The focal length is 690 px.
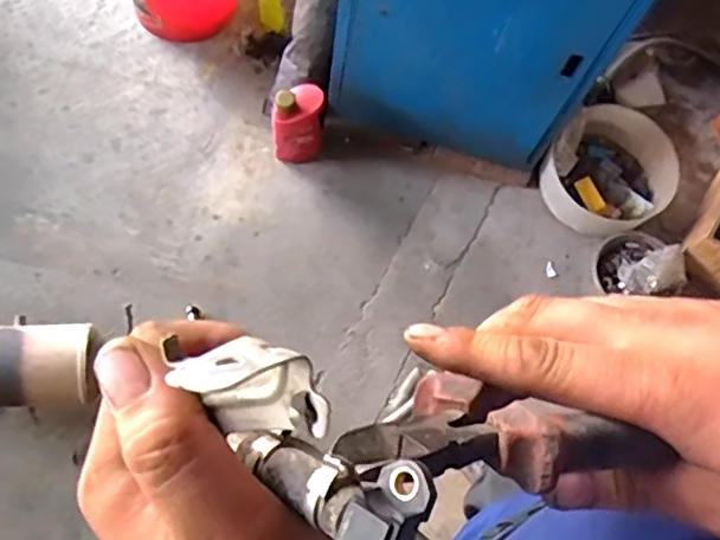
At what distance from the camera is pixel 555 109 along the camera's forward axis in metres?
1.360

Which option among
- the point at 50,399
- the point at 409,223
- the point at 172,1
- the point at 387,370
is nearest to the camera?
the point at 50,399

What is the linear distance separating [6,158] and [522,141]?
3.703ft

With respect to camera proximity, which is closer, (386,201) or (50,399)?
(50,399)

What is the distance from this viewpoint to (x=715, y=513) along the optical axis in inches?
9.26

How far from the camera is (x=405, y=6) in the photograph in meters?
1.228

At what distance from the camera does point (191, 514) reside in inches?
7.33

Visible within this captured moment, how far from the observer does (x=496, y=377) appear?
0.825 ft

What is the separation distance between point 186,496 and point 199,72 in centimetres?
158.4

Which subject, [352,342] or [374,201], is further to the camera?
[374,201]

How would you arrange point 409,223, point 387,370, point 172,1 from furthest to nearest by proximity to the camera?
1. point 172,1
2. point 409,223
3. point 387,370

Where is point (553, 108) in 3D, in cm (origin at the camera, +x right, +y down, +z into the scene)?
(37.9, -31.6, 135.8)

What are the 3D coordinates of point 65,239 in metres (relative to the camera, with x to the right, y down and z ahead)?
(-0.626, -0.064, 1.478)

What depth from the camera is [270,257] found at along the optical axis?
1464 millimetres

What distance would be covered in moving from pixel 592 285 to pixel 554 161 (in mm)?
277

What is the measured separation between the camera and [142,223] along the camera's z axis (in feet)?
4.933

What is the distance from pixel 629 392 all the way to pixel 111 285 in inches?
53.34

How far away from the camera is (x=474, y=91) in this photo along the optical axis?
53.99 inches

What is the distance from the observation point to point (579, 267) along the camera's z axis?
4.832ft

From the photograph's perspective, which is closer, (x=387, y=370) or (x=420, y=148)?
(x=387, y=370)

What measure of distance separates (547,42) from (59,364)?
3.333 ft

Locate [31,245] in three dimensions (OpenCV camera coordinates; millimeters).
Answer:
(-690, -51, 1459)

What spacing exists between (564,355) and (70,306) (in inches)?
53.00
